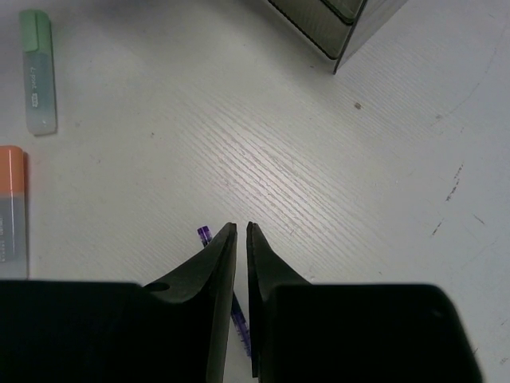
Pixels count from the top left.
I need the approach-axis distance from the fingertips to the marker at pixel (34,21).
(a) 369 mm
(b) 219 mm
b
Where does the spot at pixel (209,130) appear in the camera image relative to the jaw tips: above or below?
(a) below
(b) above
b
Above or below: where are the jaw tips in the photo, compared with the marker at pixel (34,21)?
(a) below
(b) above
a
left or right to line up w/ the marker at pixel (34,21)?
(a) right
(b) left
b
